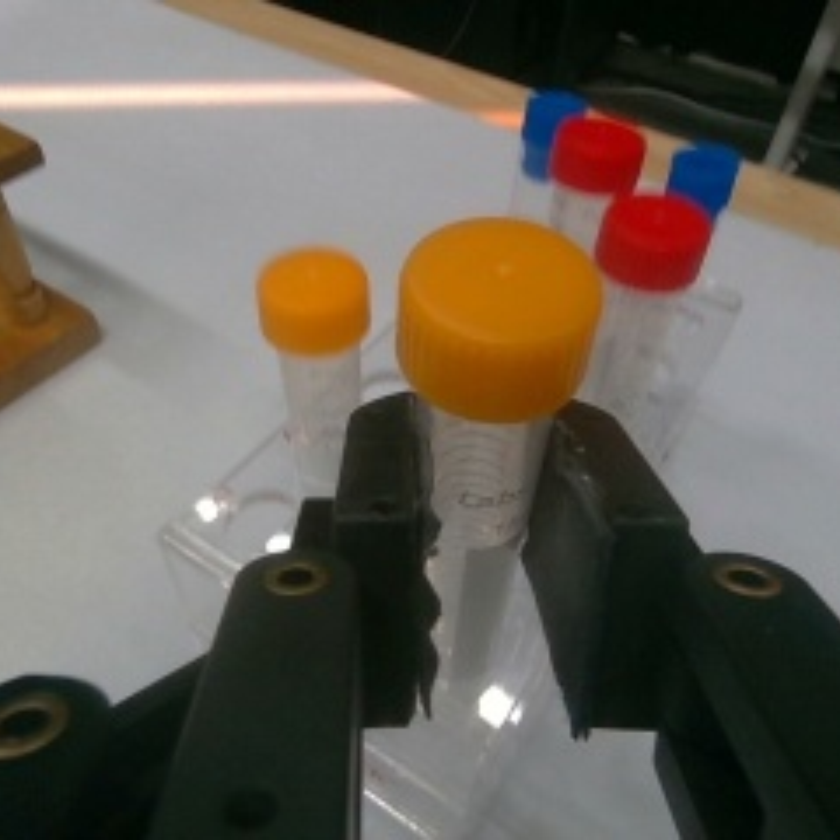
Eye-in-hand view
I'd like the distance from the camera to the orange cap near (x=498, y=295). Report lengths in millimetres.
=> Around 66 mm.
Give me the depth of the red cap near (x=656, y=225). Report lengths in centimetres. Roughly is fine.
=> 14 cm or so.
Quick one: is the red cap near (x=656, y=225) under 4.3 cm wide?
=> yes
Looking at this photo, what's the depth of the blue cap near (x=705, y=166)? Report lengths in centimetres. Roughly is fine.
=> That's 18 cm.
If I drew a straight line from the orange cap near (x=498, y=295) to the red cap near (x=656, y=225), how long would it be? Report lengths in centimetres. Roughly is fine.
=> That's roughly 9 cm.
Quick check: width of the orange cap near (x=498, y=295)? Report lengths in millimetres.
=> 17 mm or so.
